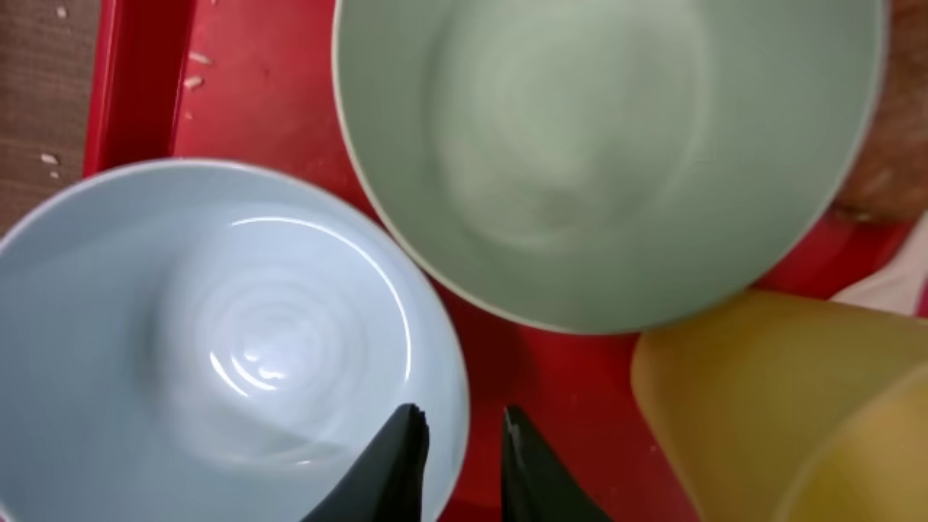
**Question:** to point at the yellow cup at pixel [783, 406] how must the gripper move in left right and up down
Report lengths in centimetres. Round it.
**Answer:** Approximately 6 centimeters right and 1 centimeter up.

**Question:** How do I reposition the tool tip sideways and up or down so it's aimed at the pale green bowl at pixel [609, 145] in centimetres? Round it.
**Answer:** 5 centimeters right and 4 centimeters up, then it's aligned.

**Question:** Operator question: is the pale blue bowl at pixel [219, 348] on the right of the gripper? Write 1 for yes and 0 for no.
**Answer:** 0

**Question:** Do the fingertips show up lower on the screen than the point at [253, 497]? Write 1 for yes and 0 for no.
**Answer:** 0.

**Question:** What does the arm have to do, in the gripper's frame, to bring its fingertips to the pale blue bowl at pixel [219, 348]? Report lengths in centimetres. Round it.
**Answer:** In the gripper frame, the offset from the fingertips to the pale blue bowl at pixel [219, 348] is 8 centimeters left, 2 centimeters down and 6 centimeters forward.

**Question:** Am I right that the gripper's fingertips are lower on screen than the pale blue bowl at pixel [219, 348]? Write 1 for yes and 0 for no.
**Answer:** 1.

